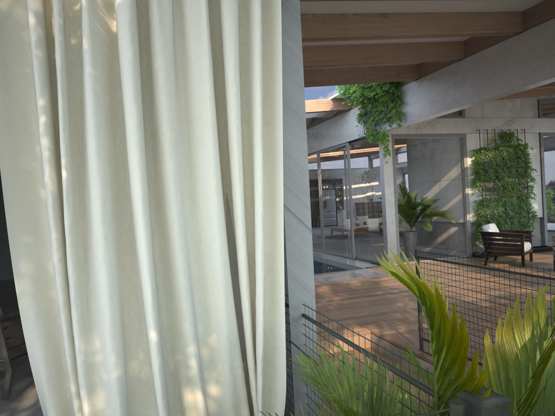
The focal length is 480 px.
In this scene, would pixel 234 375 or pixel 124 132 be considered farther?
pixel 234 375

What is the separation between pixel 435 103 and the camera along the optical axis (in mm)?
7936

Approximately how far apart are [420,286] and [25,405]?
3.60 metres

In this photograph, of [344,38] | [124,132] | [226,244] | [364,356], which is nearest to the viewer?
[364,356]

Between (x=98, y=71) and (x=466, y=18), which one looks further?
(x=466, y=18)

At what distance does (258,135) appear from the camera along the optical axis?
2.09 m

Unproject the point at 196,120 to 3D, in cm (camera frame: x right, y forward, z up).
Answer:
(-35, 205, 37)

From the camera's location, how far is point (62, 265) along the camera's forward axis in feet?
6.10

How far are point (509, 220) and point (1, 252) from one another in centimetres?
1129

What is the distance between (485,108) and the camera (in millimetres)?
10441

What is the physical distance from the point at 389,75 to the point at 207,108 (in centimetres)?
682

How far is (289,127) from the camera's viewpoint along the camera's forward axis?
232 centimetres

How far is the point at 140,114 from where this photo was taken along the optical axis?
1888 millimetres

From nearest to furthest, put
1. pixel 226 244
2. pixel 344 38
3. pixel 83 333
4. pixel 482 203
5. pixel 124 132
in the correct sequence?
pixel 83 333
pixel 124 132
pixel 226 244
pixel 344 38
pixel 482 203

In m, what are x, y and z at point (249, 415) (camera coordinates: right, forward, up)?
(-0.13, 2.17, -0.94)

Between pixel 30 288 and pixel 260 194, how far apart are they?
100 centimetres

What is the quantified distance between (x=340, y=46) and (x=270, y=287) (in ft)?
17.1

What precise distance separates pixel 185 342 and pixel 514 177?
1026 centimetres

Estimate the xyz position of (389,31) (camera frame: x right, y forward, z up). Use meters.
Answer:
(1.31, 5.59, 2.05)

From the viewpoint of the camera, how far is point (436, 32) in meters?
5.78

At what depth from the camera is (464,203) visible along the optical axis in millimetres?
10290

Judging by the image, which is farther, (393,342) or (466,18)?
(466,18)

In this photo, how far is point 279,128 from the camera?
215 cm
